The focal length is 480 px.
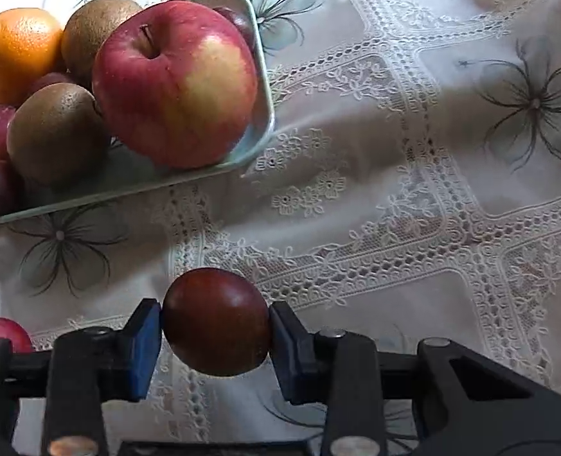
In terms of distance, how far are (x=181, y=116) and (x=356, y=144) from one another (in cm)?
8.8

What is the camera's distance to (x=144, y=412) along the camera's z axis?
0.202 meters

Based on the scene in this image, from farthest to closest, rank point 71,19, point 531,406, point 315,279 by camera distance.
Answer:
point 71,19
point 315,279
point 531,406

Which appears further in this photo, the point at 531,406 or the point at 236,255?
the point at 236,255

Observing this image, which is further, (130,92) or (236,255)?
(236,255)

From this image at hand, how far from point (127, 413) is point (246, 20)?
230 mm

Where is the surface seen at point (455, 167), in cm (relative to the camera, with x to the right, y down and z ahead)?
(8.9, -2.9, 22.9)

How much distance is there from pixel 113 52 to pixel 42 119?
0.199 ft

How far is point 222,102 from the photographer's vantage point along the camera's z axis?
0.195 meters

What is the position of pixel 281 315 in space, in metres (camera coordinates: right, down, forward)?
(0.001, 0.023, 0.126)

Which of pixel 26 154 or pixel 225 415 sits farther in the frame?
pixel 26 154

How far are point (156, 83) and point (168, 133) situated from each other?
0.023 metres

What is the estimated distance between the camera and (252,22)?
0.893ft

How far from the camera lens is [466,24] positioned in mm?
252

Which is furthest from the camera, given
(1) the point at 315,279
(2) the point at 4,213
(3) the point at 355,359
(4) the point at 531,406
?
(2) the point at 4,213

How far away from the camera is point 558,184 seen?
0.212 m

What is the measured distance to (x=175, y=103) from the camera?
186 mm

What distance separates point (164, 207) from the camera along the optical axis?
24.0cm

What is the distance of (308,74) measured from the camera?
9.71 inches

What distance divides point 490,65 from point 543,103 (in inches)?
1.49

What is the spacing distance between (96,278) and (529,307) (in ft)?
0.708

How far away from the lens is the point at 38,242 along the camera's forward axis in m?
0.246

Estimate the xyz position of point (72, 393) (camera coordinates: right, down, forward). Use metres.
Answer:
(-0.032, 0.027, 0.068)
